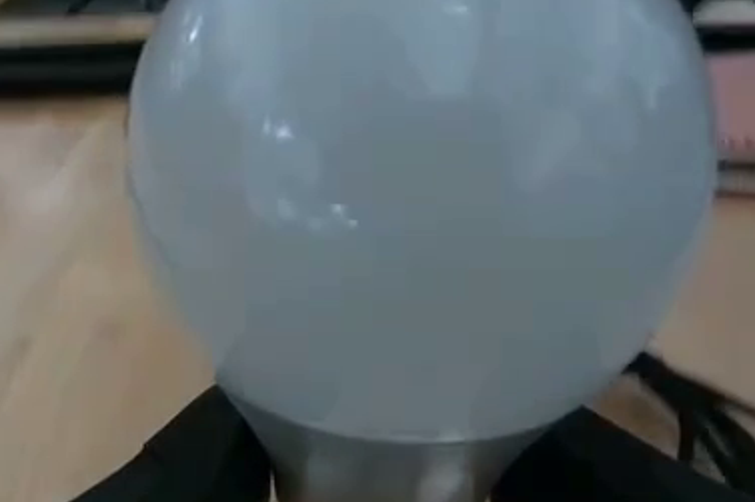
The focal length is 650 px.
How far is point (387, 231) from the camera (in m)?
0.053
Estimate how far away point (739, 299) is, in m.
0.288
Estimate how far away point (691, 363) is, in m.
0.261
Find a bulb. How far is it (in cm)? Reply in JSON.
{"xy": [425, 155], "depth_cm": 5.2}
